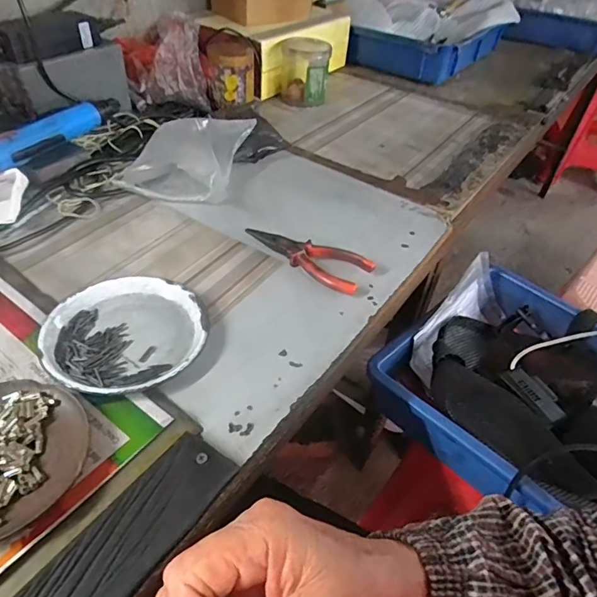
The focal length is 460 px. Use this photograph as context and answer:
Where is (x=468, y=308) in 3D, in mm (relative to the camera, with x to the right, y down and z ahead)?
(234, 14, 636)

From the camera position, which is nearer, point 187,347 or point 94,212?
point 187,347

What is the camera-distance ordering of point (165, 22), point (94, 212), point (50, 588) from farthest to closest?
1. point (165, 22)
2. point (94, 212)
3. point (50, 588)

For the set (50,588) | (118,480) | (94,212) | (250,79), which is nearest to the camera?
(50,588)

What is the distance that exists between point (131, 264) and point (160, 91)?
0.403 metres

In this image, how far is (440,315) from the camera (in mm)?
581

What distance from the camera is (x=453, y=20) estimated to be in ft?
3.617

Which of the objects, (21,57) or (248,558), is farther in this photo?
(21,57)

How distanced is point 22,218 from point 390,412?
1.534 feet

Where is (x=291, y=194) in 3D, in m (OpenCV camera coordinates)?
(-0.009, -0.136, 0.605)

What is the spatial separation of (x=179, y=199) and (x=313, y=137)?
0.290 meters

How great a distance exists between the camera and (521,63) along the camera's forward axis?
1.141 meters

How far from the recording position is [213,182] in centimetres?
56.4

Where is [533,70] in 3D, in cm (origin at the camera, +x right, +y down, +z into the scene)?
(58.5, -56.8, 115.2)

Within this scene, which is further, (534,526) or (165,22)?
(165,22)

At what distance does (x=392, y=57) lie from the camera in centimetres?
97.1

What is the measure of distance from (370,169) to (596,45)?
3.898 feet

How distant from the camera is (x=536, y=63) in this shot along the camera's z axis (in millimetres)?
1151

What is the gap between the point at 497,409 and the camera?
50.5cm

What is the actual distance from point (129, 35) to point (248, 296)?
0.587 m

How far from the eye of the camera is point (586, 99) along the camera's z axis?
1.992 meters

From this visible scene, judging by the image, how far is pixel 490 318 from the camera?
0.684 meters

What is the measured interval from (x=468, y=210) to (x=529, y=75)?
60.2 centimetres
